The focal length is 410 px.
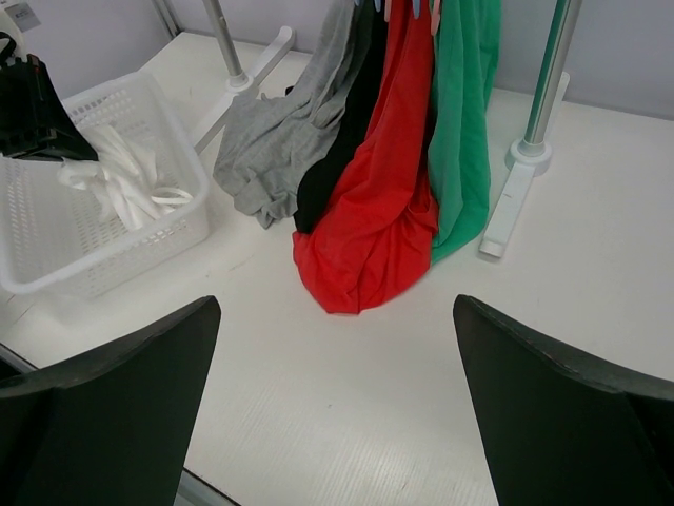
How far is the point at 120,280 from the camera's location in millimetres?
558

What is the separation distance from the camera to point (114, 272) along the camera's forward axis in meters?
0.53

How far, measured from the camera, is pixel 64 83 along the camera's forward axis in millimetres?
807

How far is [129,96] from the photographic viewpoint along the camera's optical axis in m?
0.68

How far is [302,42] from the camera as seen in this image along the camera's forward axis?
84.3 centimetres

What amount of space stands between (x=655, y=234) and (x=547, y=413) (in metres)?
0.55

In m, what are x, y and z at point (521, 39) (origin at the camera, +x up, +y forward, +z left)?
(0.343, 0.638, -0.288)

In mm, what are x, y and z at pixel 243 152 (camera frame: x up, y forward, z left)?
(162, 628, 144)

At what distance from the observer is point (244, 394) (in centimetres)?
46.7

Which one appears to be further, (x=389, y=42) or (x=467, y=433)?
(x=467, y=433)

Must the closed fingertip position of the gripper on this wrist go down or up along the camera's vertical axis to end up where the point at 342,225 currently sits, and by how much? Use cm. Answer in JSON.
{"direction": "up", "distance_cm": 5.9}

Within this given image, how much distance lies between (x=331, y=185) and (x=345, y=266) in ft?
0.34

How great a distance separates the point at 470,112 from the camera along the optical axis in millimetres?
419

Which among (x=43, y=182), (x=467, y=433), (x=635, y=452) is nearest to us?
(x=635, y=452)

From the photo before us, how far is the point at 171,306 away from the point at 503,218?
1.470ft

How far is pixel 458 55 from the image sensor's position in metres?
0.34

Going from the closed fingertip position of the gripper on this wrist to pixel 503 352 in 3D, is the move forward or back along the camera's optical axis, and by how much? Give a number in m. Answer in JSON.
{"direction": "back", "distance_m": 0.042}

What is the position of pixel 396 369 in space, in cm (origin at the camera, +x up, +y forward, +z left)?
(-12.4, 46.0, -6.5)

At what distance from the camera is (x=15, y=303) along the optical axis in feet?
1.90

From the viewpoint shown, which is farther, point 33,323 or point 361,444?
point 33,323

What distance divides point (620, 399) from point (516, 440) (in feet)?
0.14

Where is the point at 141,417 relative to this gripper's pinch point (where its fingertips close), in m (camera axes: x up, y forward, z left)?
(-0.019, -0.055, 0.044)

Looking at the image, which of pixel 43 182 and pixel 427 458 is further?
pixel 43 182

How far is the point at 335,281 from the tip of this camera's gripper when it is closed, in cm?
34.9

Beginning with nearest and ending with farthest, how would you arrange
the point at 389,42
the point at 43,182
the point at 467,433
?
the point at 389,42
the point at 467,433
the point at 43,182

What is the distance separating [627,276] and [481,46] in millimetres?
374

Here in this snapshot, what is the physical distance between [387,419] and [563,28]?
1.473ft
